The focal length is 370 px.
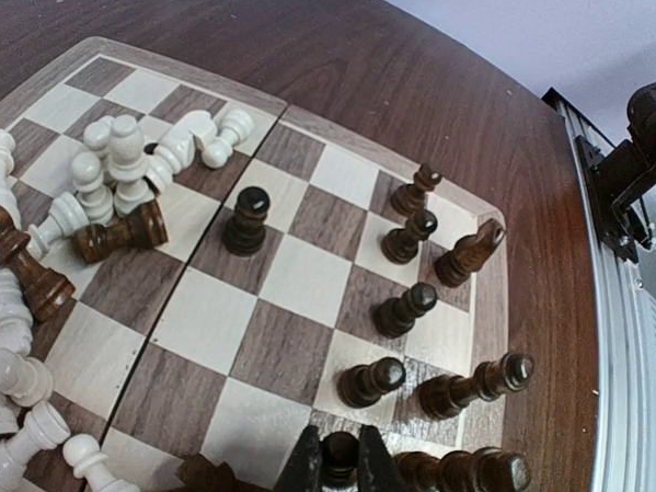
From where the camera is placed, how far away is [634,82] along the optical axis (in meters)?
0.41

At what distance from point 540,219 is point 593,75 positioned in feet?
1.24

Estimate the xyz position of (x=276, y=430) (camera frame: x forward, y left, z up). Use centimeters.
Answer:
(10.7, 1.7, -5.8)

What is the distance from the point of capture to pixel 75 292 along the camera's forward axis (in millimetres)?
106

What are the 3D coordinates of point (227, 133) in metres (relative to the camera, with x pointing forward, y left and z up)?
(0.150, 0.043, 0.048)

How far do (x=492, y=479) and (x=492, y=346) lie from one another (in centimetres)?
9.0

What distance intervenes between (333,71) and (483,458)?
280 millimetres

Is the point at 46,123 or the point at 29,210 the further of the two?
the point at 46,123

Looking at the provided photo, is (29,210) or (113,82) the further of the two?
(113,82)

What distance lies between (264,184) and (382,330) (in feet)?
0.26

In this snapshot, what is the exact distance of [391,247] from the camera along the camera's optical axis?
0.15 metres

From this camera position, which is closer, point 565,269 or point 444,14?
point 565,269

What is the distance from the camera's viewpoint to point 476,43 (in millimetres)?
461

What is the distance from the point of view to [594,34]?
0.38m

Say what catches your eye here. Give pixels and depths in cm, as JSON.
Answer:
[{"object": "board", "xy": [295, 278], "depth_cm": 13.8}]

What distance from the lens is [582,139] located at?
0.40 meters

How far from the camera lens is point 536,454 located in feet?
0.51

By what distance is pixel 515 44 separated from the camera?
1.448 feet
